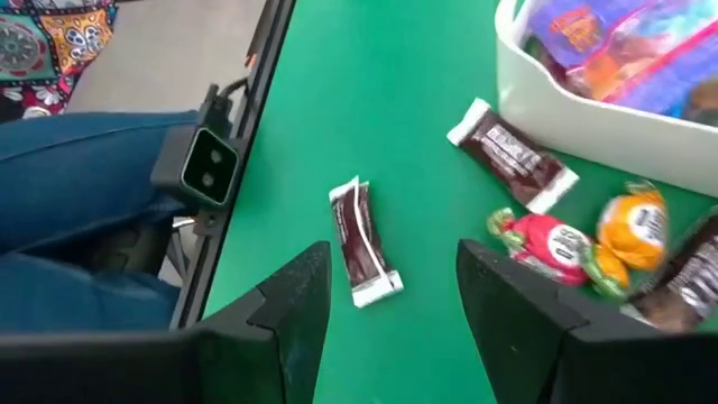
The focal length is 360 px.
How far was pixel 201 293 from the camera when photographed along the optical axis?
246 mm

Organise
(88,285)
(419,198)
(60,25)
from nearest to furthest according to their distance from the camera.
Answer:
(419,198) < (88,285) < (60,25)

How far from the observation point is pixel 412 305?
211mm

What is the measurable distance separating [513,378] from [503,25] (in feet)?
0.511

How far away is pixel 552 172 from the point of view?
7.87 inches

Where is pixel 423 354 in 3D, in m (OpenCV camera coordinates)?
(0.038, 0.083, 0.200)

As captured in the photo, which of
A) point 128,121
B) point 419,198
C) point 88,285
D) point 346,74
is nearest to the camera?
point 419,198

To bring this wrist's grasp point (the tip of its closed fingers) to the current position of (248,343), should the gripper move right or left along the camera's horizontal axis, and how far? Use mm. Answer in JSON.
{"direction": "left", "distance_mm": 26}

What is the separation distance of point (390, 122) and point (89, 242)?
0.461 meters

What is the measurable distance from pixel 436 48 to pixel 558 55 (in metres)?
0.090

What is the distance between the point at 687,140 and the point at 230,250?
26.1 centimetres

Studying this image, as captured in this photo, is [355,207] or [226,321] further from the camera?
[355,207]

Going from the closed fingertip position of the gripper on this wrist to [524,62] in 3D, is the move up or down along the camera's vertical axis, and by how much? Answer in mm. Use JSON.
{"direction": "up", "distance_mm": 84}

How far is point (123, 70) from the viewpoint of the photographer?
1.619m

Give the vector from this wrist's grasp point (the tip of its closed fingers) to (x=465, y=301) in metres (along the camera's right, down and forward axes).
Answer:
(0.020, 0.008, -0.010)

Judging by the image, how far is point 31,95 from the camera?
4.991 ft

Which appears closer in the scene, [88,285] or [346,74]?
[346,74]

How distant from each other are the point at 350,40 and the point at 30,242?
1.605ft

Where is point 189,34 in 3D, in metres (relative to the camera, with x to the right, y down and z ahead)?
(-0.729, -0.742, 1.598)

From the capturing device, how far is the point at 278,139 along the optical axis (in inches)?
11.04

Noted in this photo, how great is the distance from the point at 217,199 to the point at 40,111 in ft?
6.062

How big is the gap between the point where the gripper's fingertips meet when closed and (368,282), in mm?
108

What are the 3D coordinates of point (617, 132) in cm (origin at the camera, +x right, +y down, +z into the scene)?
(12.9, -3.4, 17.7)

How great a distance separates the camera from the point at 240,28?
1.523 metres

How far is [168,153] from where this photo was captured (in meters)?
0.230

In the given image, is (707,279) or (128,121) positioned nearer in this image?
(707,279)

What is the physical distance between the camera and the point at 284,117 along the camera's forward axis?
287mm
